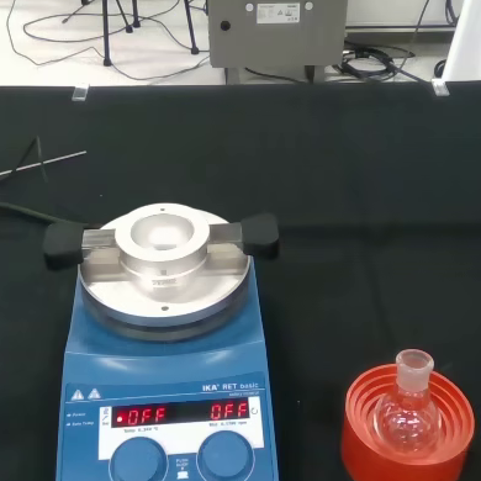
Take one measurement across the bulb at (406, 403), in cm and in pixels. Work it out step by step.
Actual size ~ 7.5 cm
Opposite edges: (406, 350), (406, 453)
Apparent size = 453 - 350 = 103 px
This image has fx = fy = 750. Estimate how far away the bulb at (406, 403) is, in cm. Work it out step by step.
Depth = focal length * actual size / apparent size = 750 * 7.5 / 103 = 54.6 cm
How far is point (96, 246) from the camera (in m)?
0.612
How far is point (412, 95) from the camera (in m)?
1.045
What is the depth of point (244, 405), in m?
0.566
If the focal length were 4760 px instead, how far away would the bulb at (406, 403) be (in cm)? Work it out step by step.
Depth = focal length * actual size / apparent size = 4760 * 7.5 / 103 = 346.6 cm
